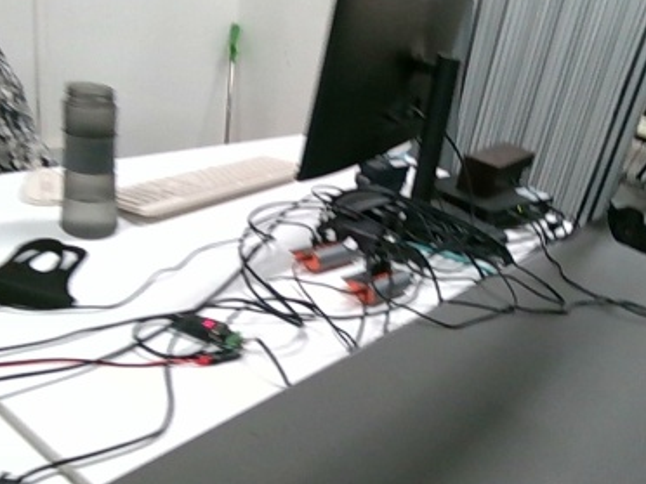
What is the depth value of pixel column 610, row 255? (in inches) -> Around 51.5 inches.
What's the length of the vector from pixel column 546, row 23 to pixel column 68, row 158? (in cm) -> Around 203.3 centimeters.
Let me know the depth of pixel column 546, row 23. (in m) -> Around 2.491 meters.
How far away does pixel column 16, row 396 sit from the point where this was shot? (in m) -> Around 0.693 meters.
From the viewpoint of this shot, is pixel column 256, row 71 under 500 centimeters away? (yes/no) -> Yes.
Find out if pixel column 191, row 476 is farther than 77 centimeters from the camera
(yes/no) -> No.
